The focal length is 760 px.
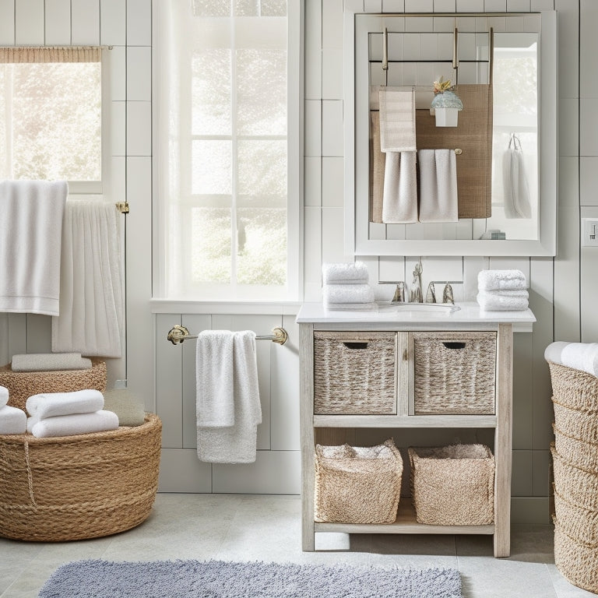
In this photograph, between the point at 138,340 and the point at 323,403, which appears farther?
the point at 138,340

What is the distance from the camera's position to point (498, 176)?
2.87m

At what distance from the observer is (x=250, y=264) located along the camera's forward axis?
312cm

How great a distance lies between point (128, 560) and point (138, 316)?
3.25ft

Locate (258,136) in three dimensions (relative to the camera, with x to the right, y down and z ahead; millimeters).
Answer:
(-164, -650, 3061)

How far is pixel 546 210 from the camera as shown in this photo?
288 centimetres

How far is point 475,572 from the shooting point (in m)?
2.40

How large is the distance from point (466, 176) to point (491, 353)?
2.41 feet

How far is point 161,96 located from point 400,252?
3.67 ft

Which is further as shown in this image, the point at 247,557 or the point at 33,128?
the point at 33,128

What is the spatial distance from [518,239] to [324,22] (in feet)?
3.66

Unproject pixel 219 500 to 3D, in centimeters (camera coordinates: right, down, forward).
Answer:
(-32, 80, 302)

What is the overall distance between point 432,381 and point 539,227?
0.81 meters

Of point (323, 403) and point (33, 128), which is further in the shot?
point (33, 128)

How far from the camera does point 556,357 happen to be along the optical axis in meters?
2.41

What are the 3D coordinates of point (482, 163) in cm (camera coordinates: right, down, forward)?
(68, -50, 285)

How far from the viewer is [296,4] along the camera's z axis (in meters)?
2.94

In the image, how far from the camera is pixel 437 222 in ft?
9.41

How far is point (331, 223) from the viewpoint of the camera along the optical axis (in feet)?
9.80

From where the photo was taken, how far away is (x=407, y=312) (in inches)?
104

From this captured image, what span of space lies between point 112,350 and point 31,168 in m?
0.83
